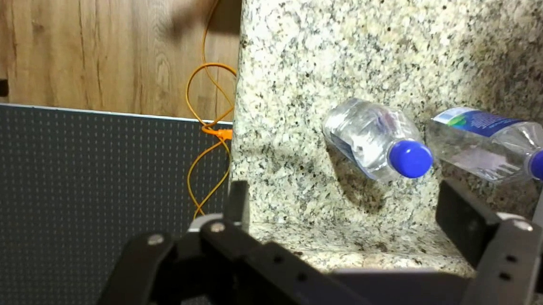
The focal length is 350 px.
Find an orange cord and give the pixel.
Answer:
(208, 125)

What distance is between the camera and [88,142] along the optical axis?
1252 mm

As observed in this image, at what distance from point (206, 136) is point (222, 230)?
118.8 cm

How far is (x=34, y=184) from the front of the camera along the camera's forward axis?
126.8cm

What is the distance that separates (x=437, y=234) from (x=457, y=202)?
0.405m

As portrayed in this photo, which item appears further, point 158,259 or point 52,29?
point 52,29

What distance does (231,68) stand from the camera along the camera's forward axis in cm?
124.7

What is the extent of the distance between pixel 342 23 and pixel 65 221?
129.1cm

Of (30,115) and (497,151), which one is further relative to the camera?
(30,115)

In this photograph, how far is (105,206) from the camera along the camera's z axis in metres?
1.306

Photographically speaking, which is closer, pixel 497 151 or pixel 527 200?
pixel 497 151

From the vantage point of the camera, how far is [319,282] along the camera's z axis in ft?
0.267

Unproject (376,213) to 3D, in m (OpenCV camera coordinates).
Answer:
(0.150, 0.087, 0.495)

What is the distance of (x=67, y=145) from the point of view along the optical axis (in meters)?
1.249

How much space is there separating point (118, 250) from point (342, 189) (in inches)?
45.55

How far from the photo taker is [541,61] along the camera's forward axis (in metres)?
0.466

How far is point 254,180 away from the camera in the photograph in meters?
0.463

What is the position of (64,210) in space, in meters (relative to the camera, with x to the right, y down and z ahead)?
(-0.760, 0.212, 1.298)
